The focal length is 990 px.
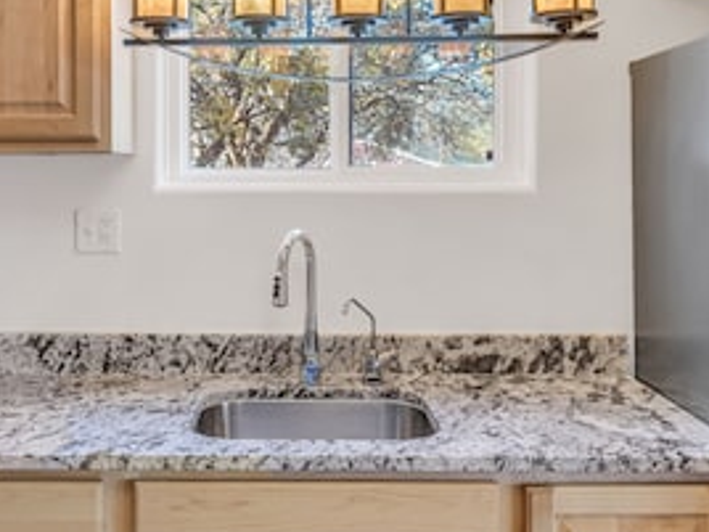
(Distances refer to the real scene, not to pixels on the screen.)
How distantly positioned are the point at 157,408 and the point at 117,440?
26 centimetres

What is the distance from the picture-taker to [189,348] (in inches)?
96.2

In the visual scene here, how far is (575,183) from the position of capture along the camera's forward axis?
2.46 metres

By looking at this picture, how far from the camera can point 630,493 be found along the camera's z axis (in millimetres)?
1839

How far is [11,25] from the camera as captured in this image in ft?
6.61

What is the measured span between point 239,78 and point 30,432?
3.41 feet

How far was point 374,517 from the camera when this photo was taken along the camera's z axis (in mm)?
1814

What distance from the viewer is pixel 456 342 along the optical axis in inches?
96.9

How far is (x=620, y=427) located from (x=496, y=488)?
0.33 metres

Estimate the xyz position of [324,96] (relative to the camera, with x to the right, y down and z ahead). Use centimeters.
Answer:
(-8, -44, 251)

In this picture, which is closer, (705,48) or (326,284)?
(705,48)

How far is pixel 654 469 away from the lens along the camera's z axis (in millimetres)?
1817

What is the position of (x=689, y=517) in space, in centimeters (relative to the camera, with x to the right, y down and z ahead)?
(59, 44, 185)

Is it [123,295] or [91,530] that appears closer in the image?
[91,530]

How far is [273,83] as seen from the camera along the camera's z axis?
8.17 feet

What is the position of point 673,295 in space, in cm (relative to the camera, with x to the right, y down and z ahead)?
(69, 6, 220)

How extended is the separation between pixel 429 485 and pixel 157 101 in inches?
46.2

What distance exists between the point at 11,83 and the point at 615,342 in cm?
153

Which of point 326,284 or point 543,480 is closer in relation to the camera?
point 543,480

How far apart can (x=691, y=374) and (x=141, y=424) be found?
112 cm

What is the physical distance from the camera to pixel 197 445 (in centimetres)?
183
